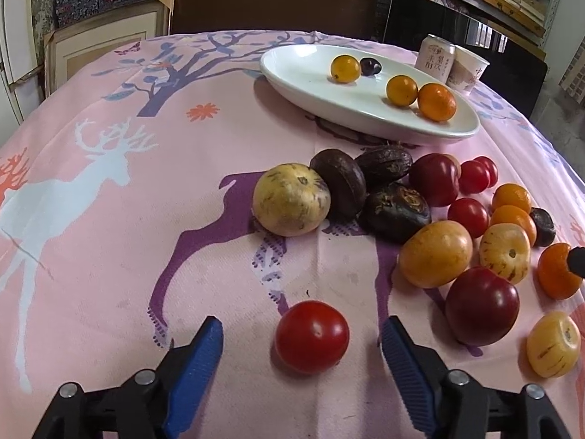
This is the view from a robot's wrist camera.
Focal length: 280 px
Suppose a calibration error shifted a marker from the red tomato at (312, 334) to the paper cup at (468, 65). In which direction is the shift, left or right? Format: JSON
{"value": "right"}
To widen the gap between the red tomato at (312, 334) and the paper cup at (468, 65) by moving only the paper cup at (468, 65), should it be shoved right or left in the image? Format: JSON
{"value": "right"}
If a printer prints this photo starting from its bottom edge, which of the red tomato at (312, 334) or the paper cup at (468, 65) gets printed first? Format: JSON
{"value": "the red tomato"}
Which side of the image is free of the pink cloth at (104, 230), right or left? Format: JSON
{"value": "right"}
